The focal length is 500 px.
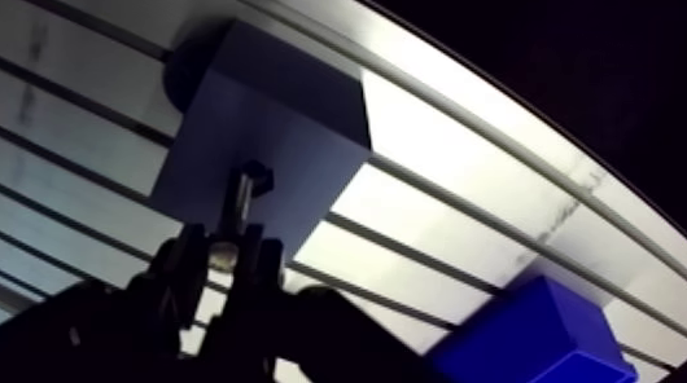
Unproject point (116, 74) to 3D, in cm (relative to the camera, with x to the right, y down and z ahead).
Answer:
(-12.6, -6.6, 25.1)

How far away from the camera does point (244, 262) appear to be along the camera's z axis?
14.6 centimetres

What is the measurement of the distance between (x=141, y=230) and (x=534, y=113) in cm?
26.3

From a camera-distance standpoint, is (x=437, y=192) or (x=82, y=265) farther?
(x=82, y=265)

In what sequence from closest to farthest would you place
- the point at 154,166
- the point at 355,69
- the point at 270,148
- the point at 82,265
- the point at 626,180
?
the point at 270,148
the point at 355,69
the point at 154,166
the point at 626,180
the point at 82,265

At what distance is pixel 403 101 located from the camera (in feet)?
0.877

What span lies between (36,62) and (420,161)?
234mm

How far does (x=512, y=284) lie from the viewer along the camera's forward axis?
14.00 inches

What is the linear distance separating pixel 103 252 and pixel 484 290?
0.934 ft

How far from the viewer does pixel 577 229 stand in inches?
12.80

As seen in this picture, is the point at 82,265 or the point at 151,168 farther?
the point at 82,265

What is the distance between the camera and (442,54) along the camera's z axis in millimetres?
251

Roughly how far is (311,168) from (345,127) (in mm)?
22

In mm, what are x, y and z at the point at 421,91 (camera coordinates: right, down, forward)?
(44, -56, 272)

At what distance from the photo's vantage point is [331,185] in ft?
0.699

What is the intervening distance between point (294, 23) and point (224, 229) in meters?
0.123

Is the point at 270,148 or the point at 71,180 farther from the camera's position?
the point at 71,180

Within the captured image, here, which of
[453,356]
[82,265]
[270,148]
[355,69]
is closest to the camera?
[270,148]

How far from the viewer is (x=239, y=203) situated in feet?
0.618

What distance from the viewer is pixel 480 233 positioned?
1.066 feet

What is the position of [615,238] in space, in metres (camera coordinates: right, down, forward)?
(0.204, 0.035, 0.332)

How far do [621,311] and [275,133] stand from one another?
0.357 meters

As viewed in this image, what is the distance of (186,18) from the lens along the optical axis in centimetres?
23.5
